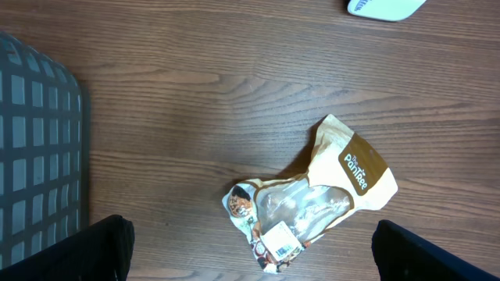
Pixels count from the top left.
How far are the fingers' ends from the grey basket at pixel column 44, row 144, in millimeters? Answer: I estimate 245 mm.
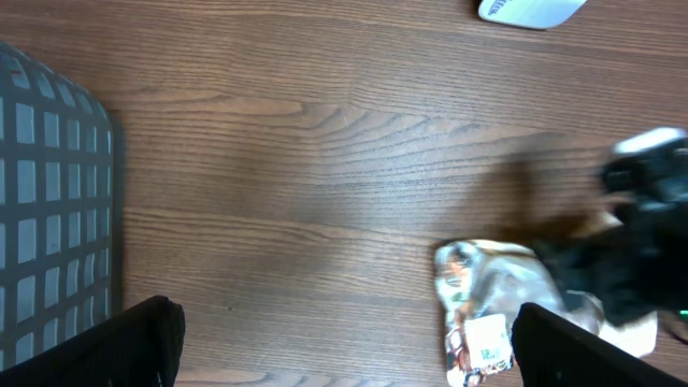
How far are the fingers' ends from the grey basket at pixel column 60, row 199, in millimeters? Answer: I estimate 245 mm.
